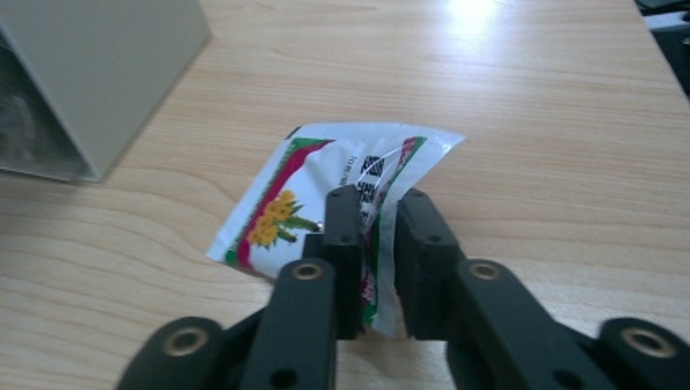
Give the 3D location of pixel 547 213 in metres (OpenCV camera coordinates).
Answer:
(0.079, 0.007, 0.137)

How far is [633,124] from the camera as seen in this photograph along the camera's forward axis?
15.7 cm

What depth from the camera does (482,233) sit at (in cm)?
13.5

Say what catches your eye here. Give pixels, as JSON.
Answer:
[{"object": "white sachet", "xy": [326, 195]}]

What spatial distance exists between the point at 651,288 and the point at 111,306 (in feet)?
0.629

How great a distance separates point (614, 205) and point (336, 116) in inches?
4.90

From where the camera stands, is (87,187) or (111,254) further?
(87,187)

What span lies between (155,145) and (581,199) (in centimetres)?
19.5

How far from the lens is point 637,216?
0.133 meters

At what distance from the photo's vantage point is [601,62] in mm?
182

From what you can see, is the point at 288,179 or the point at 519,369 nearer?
the point at 519,369

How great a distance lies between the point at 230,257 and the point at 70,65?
0.105 meters

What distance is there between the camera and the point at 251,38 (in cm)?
22.8

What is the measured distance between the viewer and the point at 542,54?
0.190 meters

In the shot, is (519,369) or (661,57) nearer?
(519,369)

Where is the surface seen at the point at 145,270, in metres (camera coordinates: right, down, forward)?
(-0.078, 0.030, 0.139)

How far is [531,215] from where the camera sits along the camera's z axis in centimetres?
13.7

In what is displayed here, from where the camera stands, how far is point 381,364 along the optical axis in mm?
112
